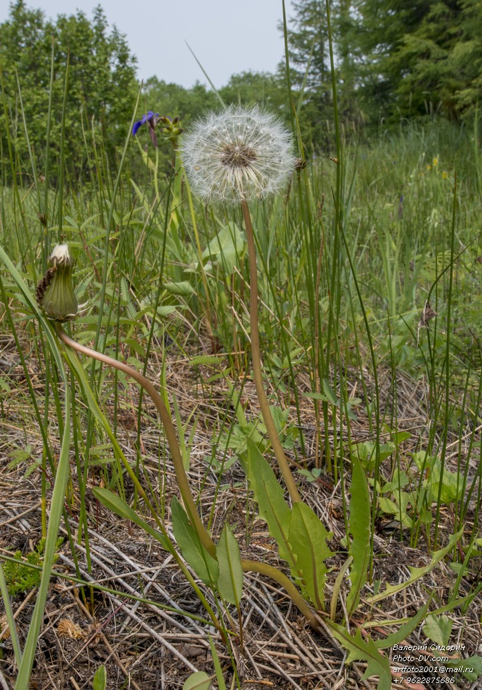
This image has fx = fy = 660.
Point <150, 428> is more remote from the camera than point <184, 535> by 15.1 centimetres.
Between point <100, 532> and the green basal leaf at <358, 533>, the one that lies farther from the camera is point <100, 532>.
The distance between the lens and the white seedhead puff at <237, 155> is 31.0 centimetres.
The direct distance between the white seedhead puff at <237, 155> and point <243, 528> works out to 18.8 centimetres.
